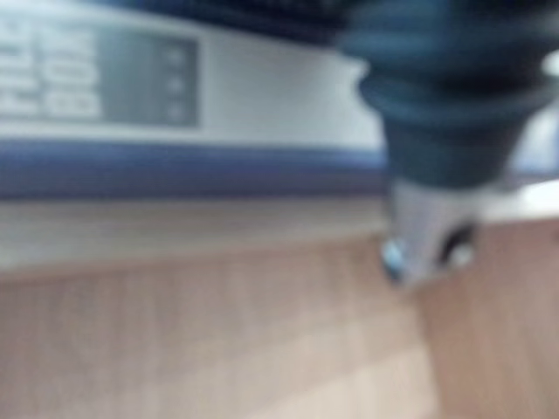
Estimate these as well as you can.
How far does the camera sit from the spot at (176,172)? Answer: Around 13.7cm.
Which is farther out, the spot at (38,182) or the spot at (261,385)? Answer: The spot at (261,385).
In the actual world, the spot at (261,385) is how far from the spot at (36,186)? Answer: Around 33.9cm.
Please give distance of the spot at (25,148) from the spot at (38,182). Answer: Around 1.7cm.
